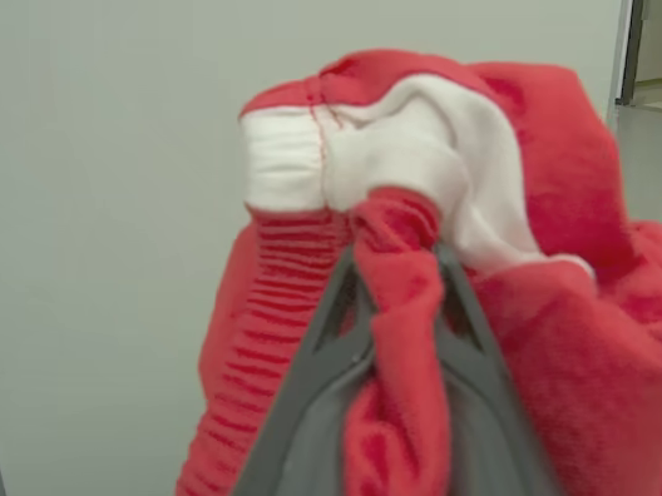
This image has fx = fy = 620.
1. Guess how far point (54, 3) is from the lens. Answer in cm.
I'd say 47.3 cm.
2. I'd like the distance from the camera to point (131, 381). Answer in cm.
The camera is 60.8 cm from point (131, 381).
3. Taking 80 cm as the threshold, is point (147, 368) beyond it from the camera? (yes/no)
No.
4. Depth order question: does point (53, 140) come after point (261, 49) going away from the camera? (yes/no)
No.
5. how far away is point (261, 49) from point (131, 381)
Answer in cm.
Best guess: 34.4 cm.
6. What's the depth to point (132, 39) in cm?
Maybe 51.4 cm.
